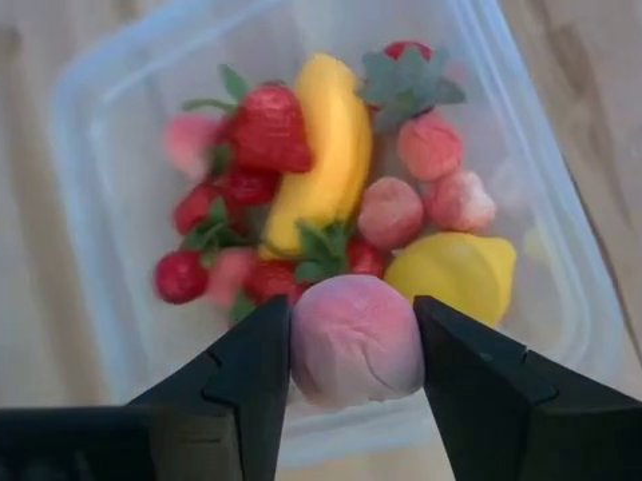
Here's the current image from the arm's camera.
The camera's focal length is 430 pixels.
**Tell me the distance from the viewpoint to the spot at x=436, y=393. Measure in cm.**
The camera is 9.1 cm from the spot at x=436, y=393.

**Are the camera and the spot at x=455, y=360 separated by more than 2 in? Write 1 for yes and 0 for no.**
1

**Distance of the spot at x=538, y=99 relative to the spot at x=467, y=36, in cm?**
About 4.3 cm, straight-line.

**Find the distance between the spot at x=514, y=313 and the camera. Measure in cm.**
The camera is 18.4 cm from the spot at x=514, y=313.

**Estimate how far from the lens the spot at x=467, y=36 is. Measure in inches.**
Depth: 7.6 in.

